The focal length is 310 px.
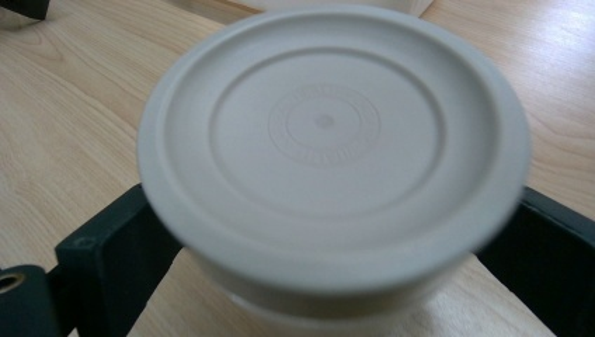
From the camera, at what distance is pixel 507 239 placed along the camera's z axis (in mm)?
75

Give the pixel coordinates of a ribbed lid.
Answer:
(326, 132)

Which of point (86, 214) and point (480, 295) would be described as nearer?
point (480, 295)

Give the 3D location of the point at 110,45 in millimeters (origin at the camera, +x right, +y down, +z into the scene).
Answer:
(-149, -99, 242)

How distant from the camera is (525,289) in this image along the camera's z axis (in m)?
0.07

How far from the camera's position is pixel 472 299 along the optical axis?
0.12m

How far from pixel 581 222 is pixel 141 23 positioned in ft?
1.01

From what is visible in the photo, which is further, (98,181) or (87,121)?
(87,121)

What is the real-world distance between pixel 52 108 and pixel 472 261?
25.9cm

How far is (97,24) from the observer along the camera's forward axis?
0.864 feet

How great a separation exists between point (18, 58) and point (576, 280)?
13.65 inches

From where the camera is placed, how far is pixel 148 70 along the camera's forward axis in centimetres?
21.8

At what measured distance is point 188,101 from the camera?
0.07 m

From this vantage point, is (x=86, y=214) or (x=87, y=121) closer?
(x=86, y=214)

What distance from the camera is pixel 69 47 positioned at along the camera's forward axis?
245mm

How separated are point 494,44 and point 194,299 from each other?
24.6cm

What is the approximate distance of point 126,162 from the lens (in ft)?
0.56

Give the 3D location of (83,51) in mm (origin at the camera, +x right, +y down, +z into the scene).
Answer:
(-169, -94, 240)
